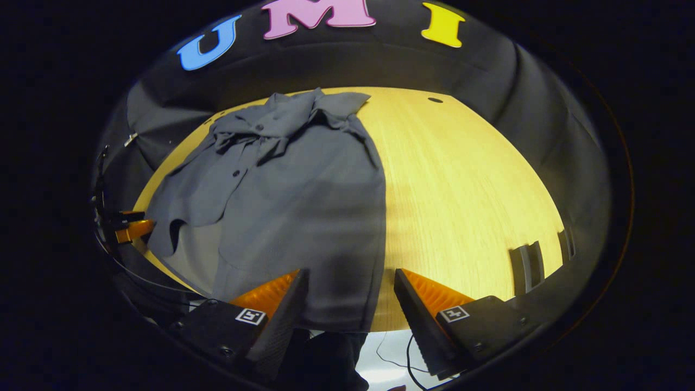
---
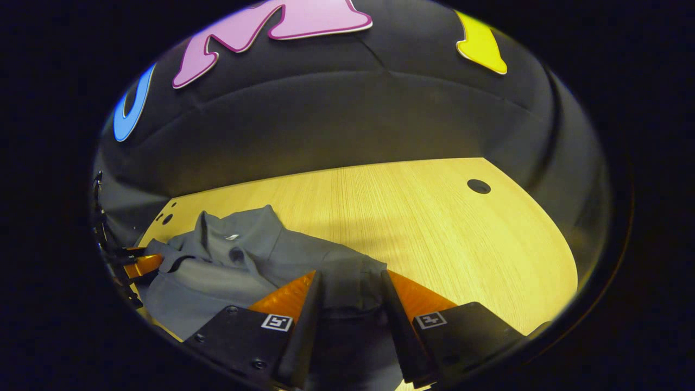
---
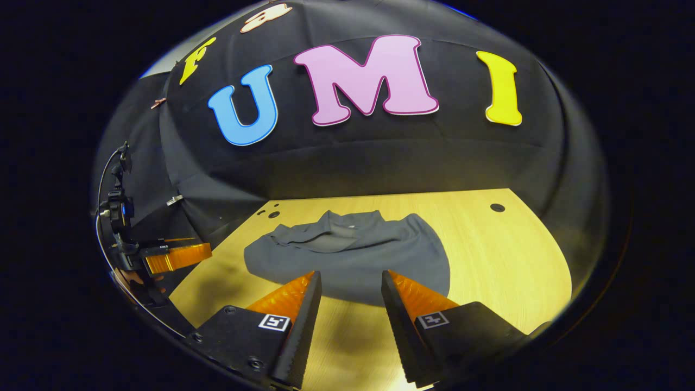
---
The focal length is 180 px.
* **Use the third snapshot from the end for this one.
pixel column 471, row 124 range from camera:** 351 mm
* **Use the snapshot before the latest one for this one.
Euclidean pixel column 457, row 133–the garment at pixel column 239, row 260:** 513 mm
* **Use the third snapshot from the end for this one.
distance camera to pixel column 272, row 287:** 105 mm
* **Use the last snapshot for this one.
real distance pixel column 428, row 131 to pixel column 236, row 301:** 729 mm
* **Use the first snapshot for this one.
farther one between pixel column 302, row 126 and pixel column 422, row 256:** pixel column 302, row 126
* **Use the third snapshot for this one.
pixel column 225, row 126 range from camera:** 469 mm
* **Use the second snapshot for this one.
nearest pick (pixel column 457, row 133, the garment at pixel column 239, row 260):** the garment at pixel column 239, row 260
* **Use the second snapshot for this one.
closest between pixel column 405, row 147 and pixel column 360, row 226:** pixel column 360, row 226
